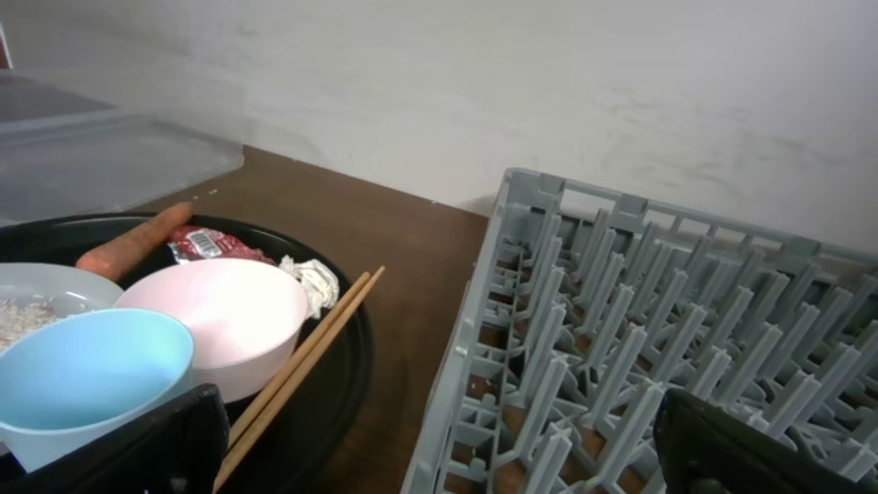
Q1. With sorted(objs, key=lambda o: -o.x), would the white-pink bowl at pixel x=239, y=302 appear before or after a detection at the image's centre column?
A1. after

Q2. Does the white-pink bowl at pixel x=239, y=302 come after or before the image centre in a left-to-right scan?
A2. before

